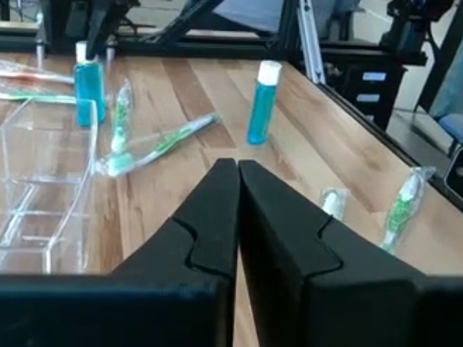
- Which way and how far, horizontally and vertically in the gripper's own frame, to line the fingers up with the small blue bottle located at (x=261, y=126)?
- right 7.0 cm, down 15.3 cm
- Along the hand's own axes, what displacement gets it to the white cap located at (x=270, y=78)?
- right 7.4 cm, down 8.7 cm, forward 39.5 cm
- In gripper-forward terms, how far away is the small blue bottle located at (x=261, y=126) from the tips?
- 41.5 cm
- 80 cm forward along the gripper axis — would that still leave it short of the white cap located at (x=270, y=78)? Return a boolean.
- false
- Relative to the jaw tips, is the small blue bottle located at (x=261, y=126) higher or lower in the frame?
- higher
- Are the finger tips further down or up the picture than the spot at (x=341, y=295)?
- up
